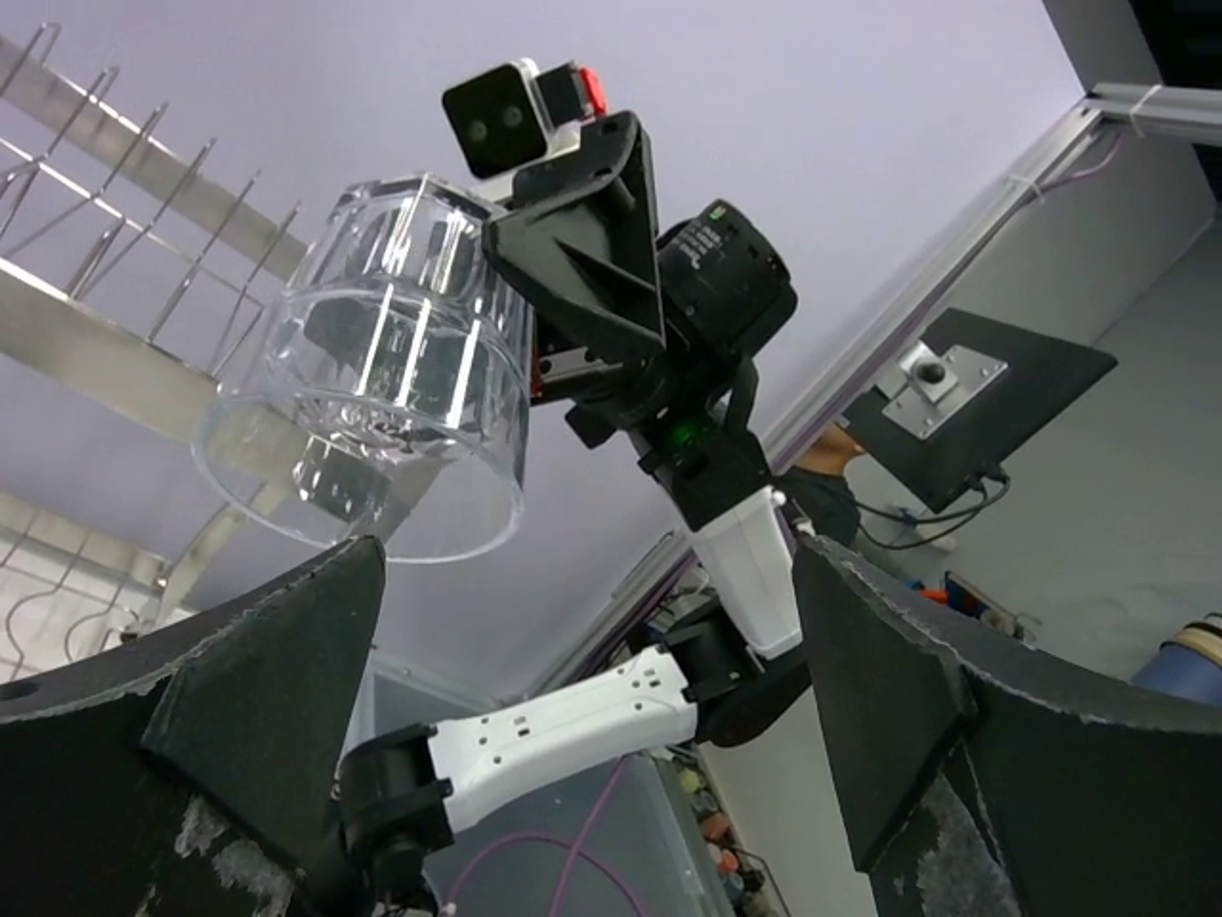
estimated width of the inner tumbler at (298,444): 7 centimeters
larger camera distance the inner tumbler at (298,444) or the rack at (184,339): The rack
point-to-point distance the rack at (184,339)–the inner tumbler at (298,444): 50 centimeters
